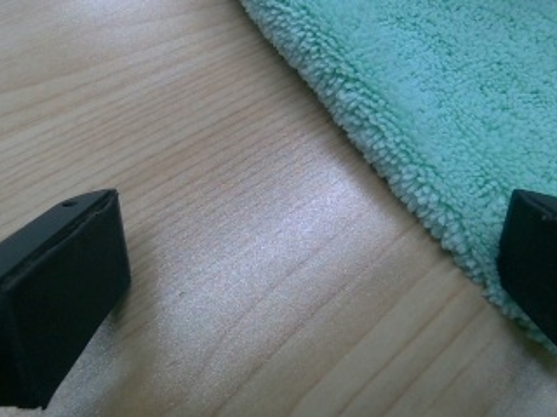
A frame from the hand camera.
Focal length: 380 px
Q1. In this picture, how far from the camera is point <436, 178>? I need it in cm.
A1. 9.1

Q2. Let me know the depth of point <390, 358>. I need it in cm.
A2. 8.8

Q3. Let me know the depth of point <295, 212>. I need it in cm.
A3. 10.3

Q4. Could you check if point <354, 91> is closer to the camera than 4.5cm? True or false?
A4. False.

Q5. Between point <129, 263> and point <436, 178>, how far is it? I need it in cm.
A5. 7.9

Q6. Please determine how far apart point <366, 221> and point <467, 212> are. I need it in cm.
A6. 2.5

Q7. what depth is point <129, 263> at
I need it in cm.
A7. 9.7

